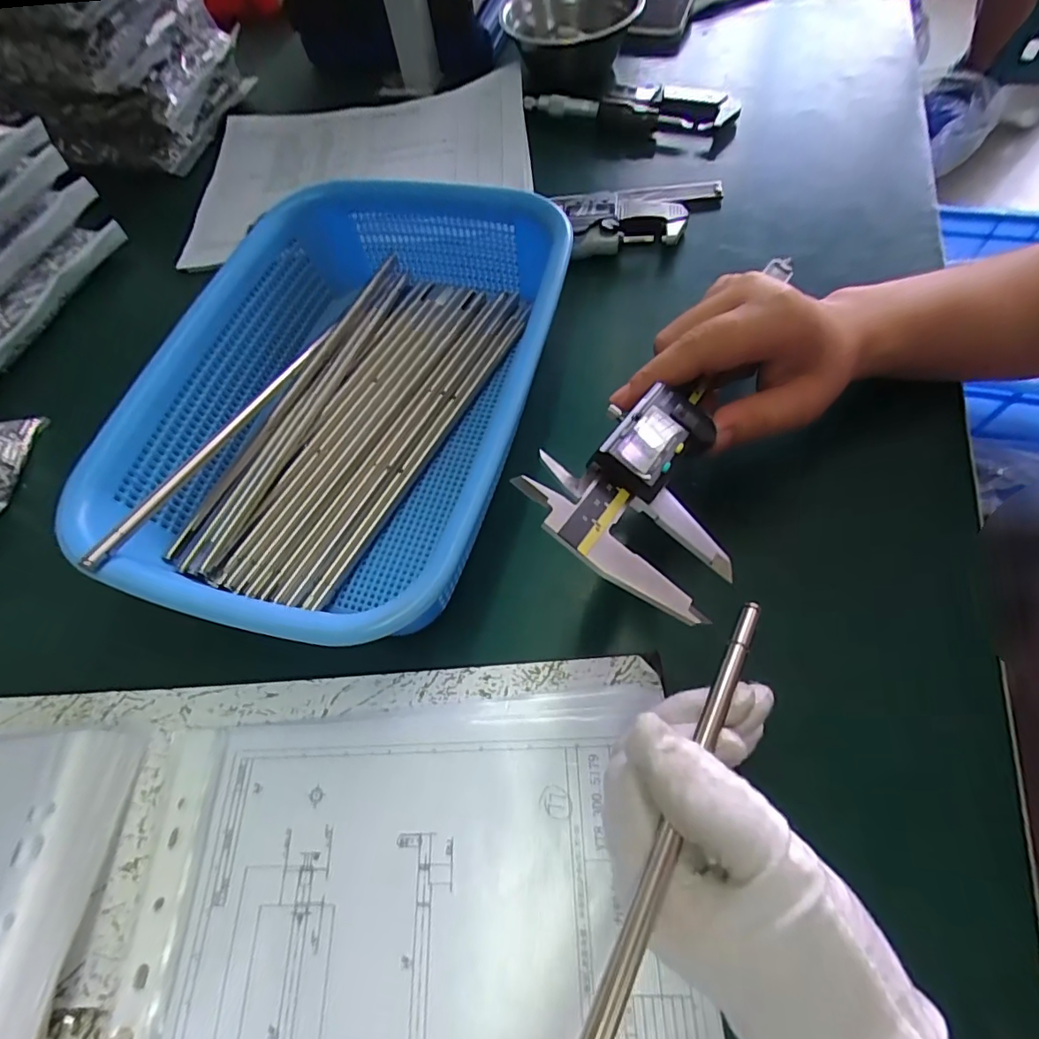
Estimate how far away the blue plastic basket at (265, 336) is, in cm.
30.9
